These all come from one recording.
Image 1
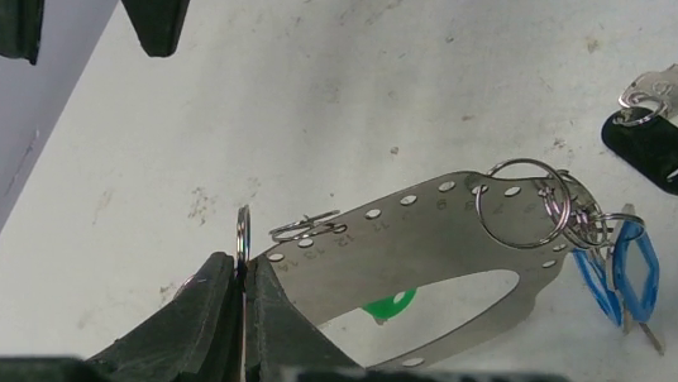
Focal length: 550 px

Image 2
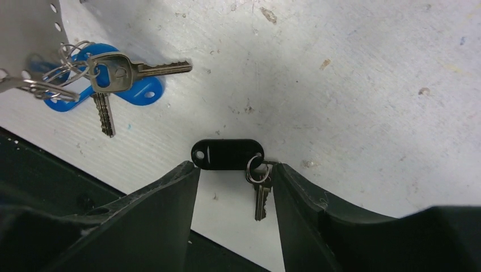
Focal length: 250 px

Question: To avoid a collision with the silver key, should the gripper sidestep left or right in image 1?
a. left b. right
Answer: a

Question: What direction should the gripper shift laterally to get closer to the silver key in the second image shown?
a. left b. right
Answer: a

